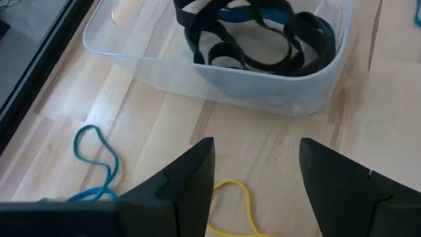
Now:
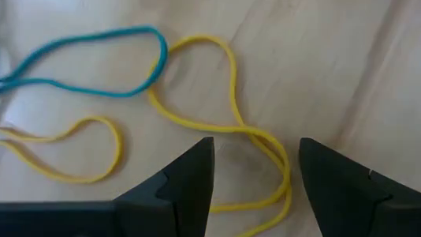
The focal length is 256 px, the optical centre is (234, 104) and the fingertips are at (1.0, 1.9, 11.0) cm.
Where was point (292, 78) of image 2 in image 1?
[283, 200]
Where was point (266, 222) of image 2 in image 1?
out of view
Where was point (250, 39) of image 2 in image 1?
[256, 179]
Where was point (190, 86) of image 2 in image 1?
[224, 210]
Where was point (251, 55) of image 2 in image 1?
[258, 188]
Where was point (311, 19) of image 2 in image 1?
[287, 164]
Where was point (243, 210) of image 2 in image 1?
out of view
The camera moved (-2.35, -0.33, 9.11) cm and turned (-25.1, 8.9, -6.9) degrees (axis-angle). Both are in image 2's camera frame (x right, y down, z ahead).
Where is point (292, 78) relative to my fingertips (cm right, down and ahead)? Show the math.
Same point in image 1: (283, 200)
Lens distortion: small
Corrected for the turn = (283, 200) rotated by (25.1, -8.9, 6.9) degrees = (236, 86)
Parallax in x = 236 − 292 = -56 px
Pixels from centre = 236 − 234 = 2 px
Depth = (focal length × move right − pixels from centre × move ahead) ÷ parallax = (256 × (-2.35) − 2 × 9.11) ÷ (-56) = (-601.6 − 18.22) ÷ (-56) = -619.82 ÷ (-56) = 11.1 cm
Right of the camera = (x − centre x) × depth ÷ focal length = (292 − 234) × 11.1 ÷ 256 = 2.5 cm
Down from the camera = (y − centre y) × depth ÷ focal length = (78 − 104) × 11.1 ÷ 256 = -1.1 cm
Offset = (right, down, depth) − fingertips = (2.5, -1.1, 11.1) − (1.0, 1.9, 11.0) = (1.5, -3.0, 0.1) cm
Is that point where the fingertips would close? no
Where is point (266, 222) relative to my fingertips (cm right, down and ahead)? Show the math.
Same point in image 1: out of view, so can't triangulate
Depth by eye ≈ 11.2 cm
Right of the camera = (x − centre x) × depth ÷ focal length = (266 − 234) × 11.2 ÷ 256 = 1.4 cm
Down from the camera = (y − centre y) × depth ÷ focal length = (222 − 104) × 11.2 ÷ 256 = 5.2 cm
Offset = (right, down, depth) − fingertips = (1.4, 5.2, 11.2) − (1.0, 1.9, 11.0) = (0.4, 3.3, 0.2) cm
Is that point where the fingertips would close? no
